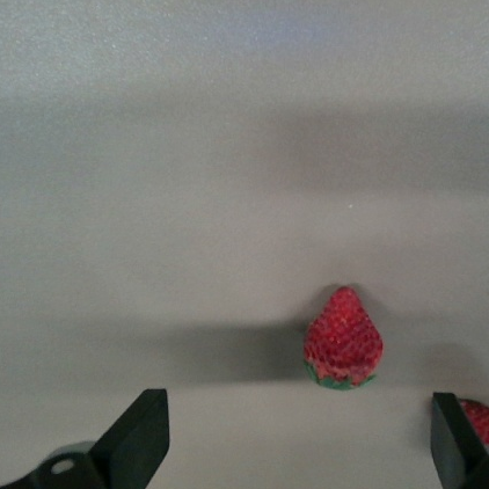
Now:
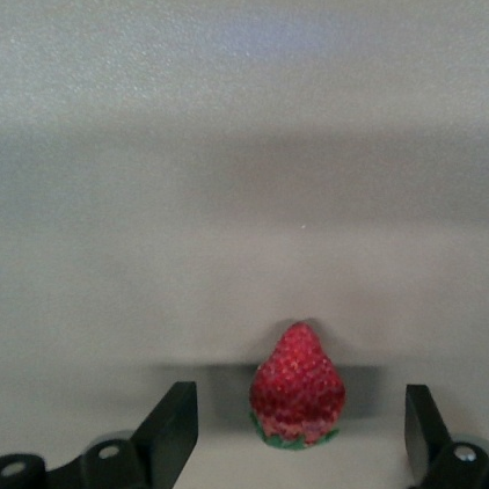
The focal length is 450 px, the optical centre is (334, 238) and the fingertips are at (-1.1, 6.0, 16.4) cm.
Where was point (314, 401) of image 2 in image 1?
[361, 349]
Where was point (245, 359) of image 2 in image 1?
[296, 316]
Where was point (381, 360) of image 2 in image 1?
[411, 319]
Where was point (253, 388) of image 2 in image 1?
[307, 339]
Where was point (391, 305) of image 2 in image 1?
[420, 272]
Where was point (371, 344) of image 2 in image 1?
[403, 305]
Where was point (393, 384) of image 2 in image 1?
[420, 339]
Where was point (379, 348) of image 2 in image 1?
[409, 308]
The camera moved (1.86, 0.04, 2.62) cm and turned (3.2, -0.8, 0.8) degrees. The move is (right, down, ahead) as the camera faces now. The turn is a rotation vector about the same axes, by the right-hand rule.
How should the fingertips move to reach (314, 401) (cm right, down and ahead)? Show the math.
In image 1: (361, 349)
Lens distortion: small
Corrected for the turn = (361, 349) rotated by (-3.2, 0.8, -0.8) degrees = (370, 376)
Parallax in x = 370 - 314 = 56 px
Pixels from centre = 370 - 334 = 36 px
Depth = (focal length · move right - pixels from centre · move ahead) / parallax = (450 · 1.86 - 36 · 2.62) / 56 = (837 - 94.32) / 56 = 742.68 / 56 = 13.3 cm
Right of the camera = (x - centre x) · depth / focal length = (314 - 334) · 13.3 / 450 = -0.6 cm
Down from the camera = (y - centre y) · depth / focal length = (401 - 238) · 13.3 / 450 = 4.8 cm
From the fingertips = (right, down, depth) - fingertips = (-0.6, 4.8, 13.3) - (-1.1, 6.0, 16.4) = (0.5, -1.2, -3.1) cm
Between the fingers? maybe
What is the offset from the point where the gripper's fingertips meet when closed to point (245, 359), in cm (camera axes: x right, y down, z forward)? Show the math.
In image 1: (296, 316)
Lens distortion: small
Corrected for the turn = (296, 316) rotated by (-3.2, 0.8, -0.8) degrees = (303, 343)
Parallax in x = 303 - 245 = 58 px
Pixels from centre = 303 - 334 = -31 px
Depth = (focal length · move right - pixels from centre · move ahead) / parallax = (450 · 1.86 - (-31) · 2.62) / 58 = (837 - (-81.22)) / 58 = 918.22 / 58 = 15.8 cm
Right of the camera = (x - centre x) · depth / focal length = (245 - 334) · 15.8 / 450 = -3.1 cm
Down from the camera = (y - centre y) · depth / focal length = (359 - 238) · 15.8 / 450 = 4.2 cm
From the fingertips = (right, down, depth) - fingertips = (-3.1, 4.2, 15.8) - (-1.1, 6.0, 16.4) = (-2.0, -1.8, -0.6) cm
Between the fingers? maybe
